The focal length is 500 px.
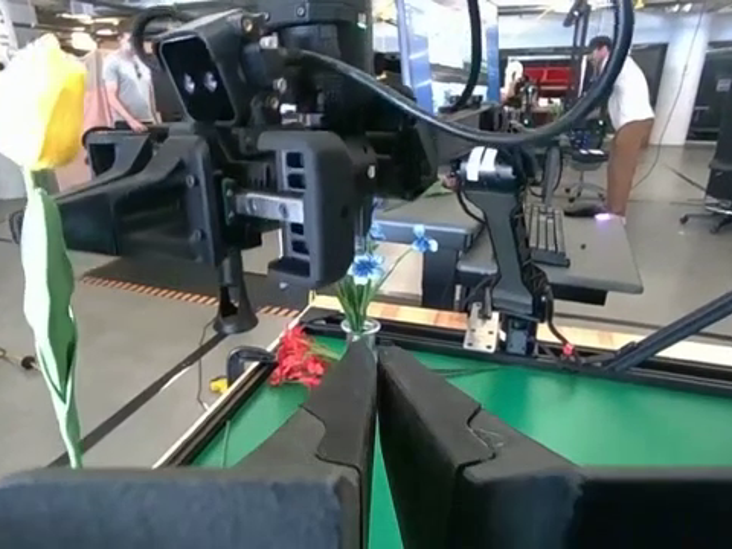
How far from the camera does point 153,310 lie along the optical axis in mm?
3038

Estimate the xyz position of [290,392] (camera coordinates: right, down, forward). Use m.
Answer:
(-0.113, 0.176, 0.727)

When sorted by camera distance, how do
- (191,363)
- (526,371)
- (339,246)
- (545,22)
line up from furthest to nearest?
(545,22) > (191,363) > (526,371) > (339,246)

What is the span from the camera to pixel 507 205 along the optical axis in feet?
1.965

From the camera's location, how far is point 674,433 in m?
0.660

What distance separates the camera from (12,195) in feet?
17.547

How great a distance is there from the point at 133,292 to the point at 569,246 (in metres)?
2.967

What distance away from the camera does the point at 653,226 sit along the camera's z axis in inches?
188.78

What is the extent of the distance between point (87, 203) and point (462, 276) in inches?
38.40

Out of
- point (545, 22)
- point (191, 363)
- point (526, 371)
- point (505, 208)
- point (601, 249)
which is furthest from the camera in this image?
point (545, 22)

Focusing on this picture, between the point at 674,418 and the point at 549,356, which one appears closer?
the point at 674,418

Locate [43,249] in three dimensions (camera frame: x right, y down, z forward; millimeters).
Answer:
(-113, -9, 164)

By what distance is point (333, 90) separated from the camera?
0.274 metres

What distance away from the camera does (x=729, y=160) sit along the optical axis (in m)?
4.612

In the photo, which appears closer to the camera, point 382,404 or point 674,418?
point 382,404

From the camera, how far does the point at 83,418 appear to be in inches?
79.41

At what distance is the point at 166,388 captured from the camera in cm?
224.4

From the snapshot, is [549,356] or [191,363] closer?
[549,356]

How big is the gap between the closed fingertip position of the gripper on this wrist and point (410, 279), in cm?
111.2

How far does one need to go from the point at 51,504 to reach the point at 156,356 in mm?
2737

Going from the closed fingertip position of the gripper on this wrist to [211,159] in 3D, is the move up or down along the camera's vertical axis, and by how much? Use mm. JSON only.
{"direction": "up", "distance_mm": 70}

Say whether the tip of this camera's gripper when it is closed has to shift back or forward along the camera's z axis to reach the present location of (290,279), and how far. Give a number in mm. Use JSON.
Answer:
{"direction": "forward", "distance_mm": 93}

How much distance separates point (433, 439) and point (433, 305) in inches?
44.16

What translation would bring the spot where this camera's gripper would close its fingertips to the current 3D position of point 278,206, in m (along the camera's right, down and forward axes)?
(-0.039, -0.048, 0.092)

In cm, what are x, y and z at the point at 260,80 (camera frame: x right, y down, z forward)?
(-5.1, -9.2, 23.2)

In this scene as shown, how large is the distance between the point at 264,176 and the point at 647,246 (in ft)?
15.264

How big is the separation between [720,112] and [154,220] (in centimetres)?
587.8
